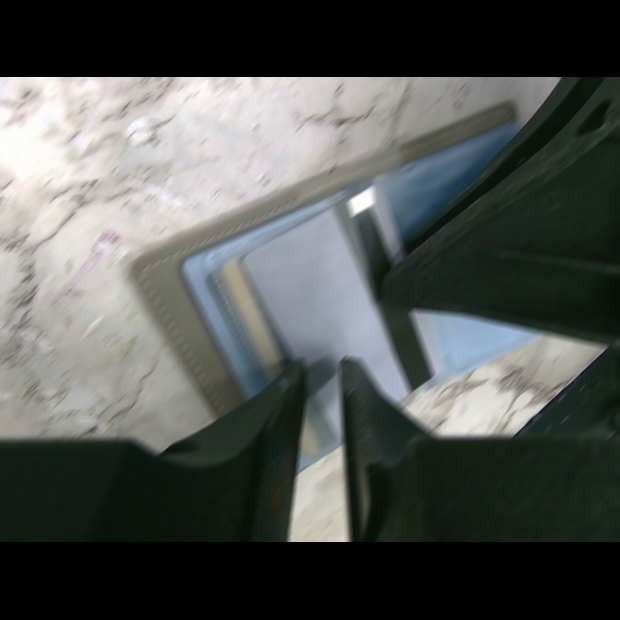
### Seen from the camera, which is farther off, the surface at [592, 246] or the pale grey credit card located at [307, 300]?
the pale grey credit card located at [307, 300]

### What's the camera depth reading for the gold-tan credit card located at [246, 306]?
140 mm

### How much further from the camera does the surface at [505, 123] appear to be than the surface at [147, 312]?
35 mm

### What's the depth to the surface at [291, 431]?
108 mm

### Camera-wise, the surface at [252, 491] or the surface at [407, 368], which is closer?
the surface at [252, 491]

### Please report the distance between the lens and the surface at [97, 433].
141 mm

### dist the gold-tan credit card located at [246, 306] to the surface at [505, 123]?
134 mm

